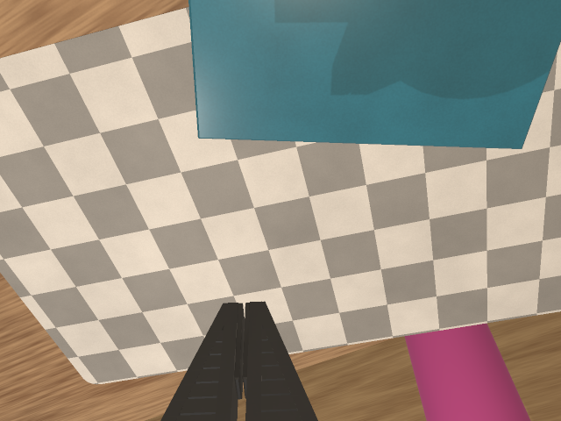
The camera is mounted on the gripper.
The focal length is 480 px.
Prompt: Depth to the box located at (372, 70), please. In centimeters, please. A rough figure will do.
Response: The camera is 17 centimeters from the box located at (372, 70).

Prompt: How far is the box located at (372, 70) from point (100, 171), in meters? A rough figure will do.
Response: About 0.18 meters.

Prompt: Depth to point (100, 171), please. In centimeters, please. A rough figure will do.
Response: Point (100, 171) sits about 28 centimeters away.

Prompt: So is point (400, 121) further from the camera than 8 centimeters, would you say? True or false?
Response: true

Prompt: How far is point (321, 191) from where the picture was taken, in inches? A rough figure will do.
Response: Its depth is about 11 inches.

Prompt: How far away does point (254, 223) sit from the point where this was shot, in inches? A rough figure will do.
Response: About 12 inches.

